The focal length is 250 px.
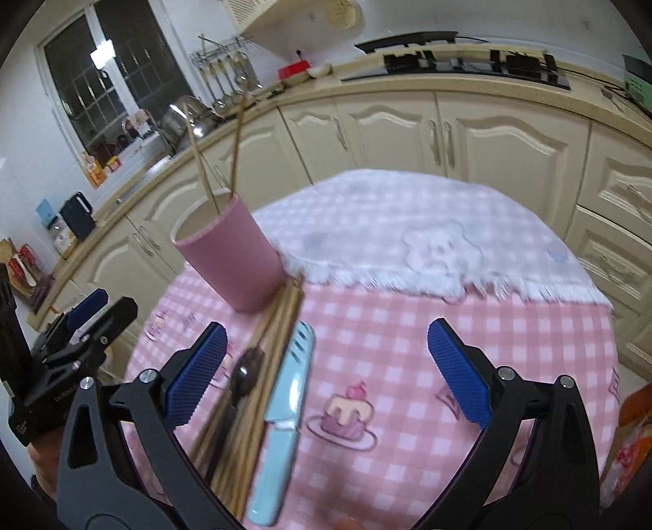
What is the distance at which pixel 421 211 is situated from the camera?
27.6cm

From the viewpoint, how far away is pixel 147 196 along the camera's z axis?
2.754ft

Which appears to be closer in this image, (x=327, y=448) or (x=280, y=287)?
(x=327, y=448)

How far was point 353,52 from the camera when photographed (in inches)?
44.22

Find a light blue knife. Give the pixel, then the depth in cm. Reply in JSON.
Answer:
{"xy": [285, 412], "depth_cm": 16.7}

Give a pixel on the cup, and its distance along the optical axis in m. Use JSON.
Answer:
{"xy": [232, 261], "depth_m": 0.218}

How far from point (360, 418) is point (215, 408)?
13.7 cm

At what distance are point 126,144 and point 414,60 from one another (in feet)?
5.357

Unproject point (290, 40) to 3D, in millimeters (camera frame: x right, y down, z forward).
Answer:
(-268, -1503, 1310)

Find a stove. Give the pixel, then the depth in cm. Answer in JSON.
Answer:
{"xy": [456, 61], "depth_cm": 47.1}

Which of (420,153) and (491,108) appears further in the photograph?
(420,153)

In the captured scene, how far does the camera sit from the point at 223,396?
196mm

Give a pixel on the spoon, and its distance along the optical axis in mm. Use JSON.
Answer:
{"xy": [246, 373], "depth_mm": 197}

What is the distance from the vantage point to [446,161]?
2.100 feet

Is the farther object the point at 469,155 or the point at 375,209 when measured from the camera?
the point at 469,155

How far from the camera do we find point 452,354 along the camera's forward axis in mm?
85

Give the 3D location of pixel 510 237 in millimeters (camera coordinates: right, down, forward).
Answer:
(184, -13, 206)

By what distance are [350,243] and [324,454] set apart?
0.695ft

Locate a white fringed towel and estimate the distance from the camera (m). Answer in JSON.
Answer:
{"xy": [428, 241], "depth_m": 0.244}

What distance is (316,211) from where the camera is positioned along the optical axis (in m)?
0.349

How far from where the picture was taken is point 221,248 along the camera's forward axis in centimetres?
20.6

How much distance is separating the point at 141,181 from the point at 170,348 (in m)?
1.316
